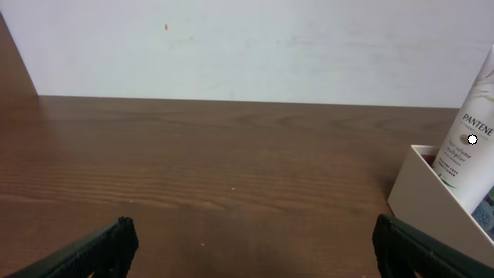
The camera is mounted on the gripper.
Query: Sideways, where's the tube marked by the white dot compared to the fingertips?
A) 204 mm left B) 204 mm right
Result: B) 204 mm right
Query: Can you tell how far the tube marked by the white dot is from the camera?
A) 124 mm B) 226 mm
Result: B) 226 mm
